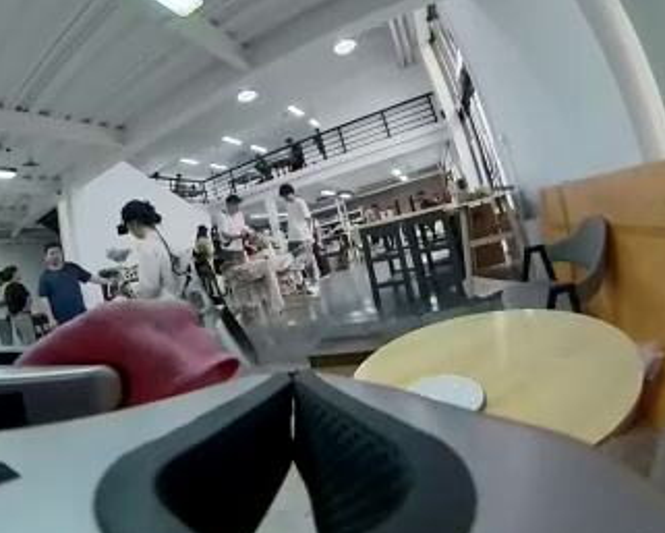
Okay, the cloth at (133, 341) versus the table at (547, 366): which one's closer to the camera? the cloth
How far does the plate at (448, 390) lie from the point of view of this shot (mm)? 600 mm
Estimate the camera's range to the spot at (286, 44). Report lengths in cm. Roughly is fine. 222 cm
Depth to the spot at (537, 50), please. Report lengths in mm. 1351 mm
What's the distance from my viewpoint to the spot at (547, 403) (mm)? 472 mm
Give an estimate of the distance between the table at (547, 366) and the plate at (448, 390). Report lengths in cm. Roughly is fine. 20 cm
